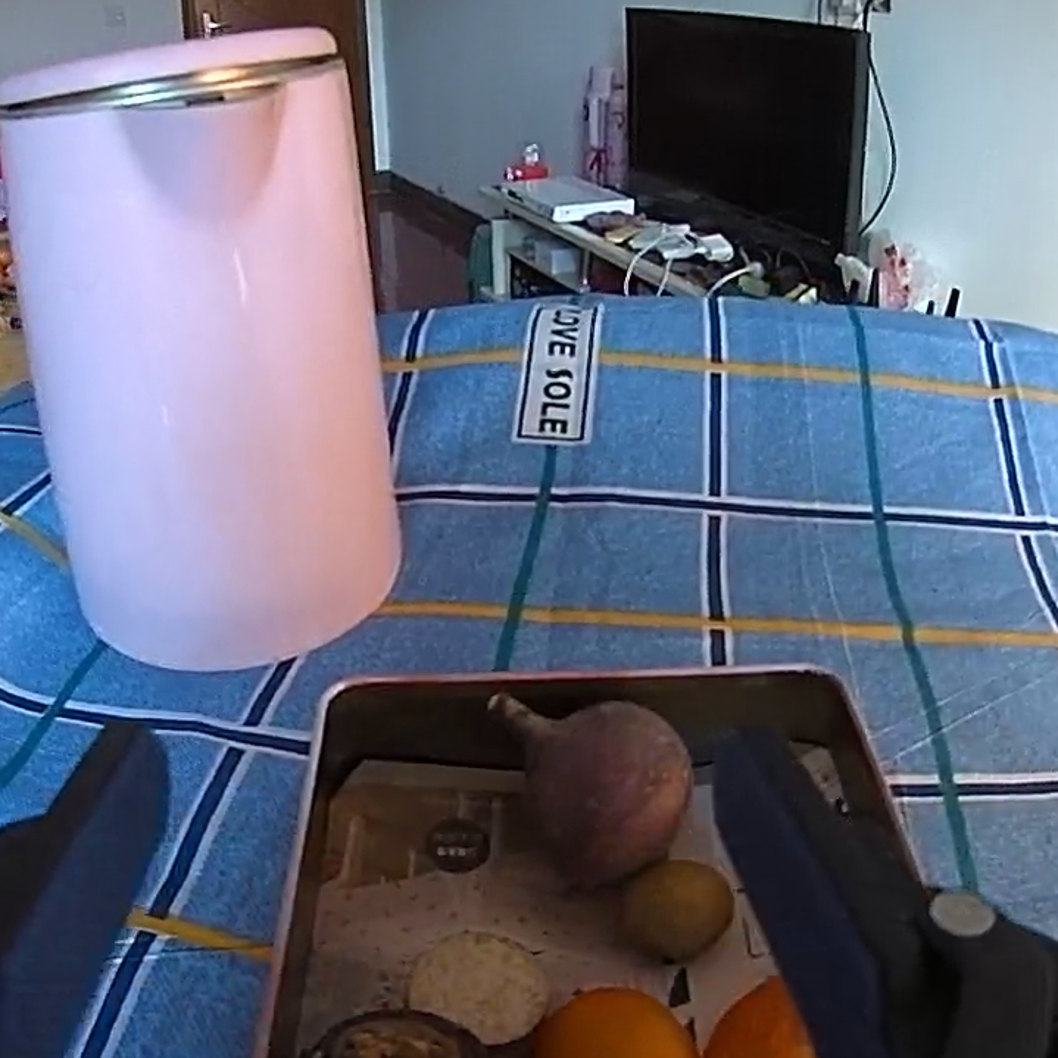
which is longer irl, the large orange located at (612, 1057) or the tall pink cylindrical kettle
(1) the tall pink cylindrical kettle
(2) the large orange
1
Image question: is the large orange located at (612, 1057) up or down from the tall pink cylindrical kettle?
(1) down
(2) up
1
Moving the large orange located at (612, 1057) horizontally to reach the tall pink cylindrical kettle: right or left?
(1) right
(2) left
2
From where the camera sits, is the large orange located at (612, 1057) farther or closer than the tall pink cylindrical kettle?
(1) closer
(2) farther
1
